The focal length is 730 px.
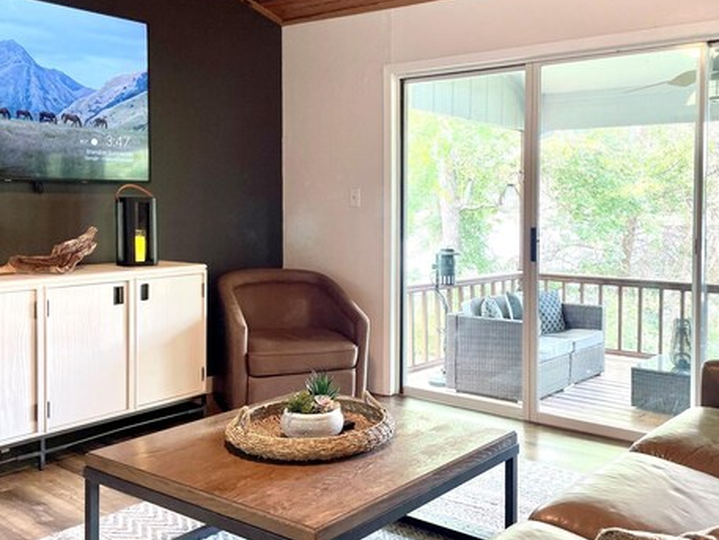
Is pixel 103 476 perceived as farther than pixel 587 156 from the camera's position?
No

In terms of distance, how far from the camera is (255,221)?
489 centimetres

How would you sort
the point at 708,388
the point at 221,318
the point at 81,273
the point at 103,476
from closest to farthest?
1. the point at 103,476
2. the point at 708,388
3. the point at 81,273
4. the point at 221,318

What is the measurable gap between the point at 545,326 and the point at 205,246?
2106 mm

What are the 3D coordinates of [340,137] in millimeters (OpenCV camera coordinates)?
(-121, -859, 4729)

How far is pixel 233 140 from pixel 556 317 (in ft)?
7.53

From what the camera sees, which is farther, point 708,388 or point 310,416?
point 708,388

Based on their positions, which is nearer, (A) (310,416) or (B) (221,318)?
(A) (310,416)

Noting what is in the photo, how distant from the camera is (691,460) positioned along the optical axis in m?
2.24

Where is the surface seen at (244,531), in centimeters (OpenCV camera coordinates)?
(-29, 65, 189)

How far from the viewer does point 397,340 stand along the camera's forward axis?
4650mm

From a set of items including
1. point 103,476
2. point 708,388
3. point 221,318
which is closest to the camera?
point 103,476

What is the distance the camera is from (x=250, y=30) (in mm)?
4769

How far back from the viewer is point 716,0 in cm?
323

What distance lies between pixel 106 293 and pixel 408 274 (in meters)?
1.82

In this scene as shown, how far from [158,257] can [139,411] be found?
2.93 feet

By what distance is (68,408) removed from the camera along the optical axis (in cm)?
351

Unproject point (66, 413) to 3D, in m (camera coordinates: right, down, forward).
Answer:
(-1.35, 0.66, 3.51)

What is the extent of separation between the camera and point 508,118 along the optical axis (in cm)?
406

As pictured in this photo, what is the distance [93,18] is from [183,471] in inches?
108

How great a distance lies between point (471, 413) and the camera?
167 inches

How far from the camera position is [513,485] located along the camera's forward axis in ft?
8.43

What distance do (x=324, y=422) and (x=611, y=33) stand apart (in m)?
2.48
